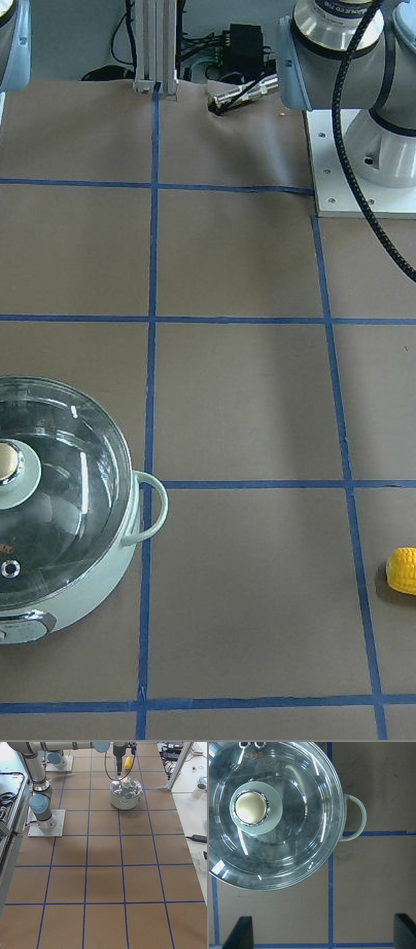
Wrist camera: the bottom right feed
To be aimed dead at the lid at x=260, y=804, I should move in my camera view up.
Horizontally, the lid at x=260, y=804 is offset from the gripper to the left.
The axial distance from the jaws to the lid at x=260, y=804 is 12.0cm.
